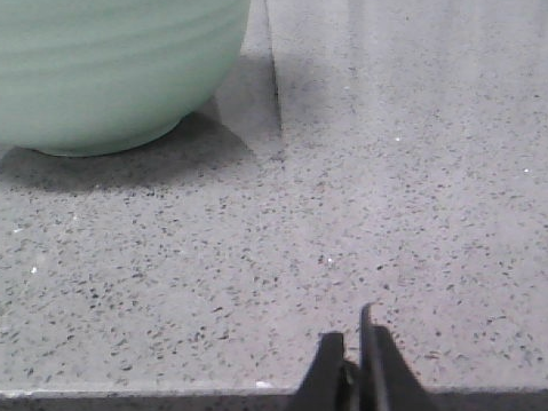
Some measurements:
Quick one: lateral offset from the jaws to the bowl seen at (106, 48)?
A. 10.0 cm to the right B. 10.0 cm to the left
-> B
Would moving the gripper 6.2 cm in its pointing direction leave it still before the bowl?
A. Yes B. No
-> A
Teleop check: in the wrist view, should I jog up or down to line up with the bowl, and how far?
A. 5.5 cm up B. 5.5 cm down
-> A
